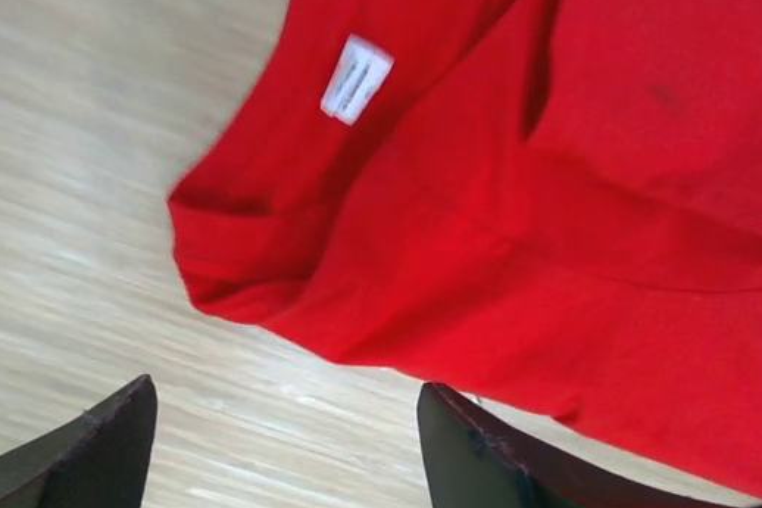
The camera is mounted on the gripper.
Which direction must the red t-shirt at (506, 203) be moved, horizontally, to be centred in the photograph?
Answer:
left
Based on the image, is the white neck label more than 40 millimeters across?
Answer:
no
Which side of the white neck label is the red t-shirt at (506, 203) on in the image, left or right?
Answer:
right
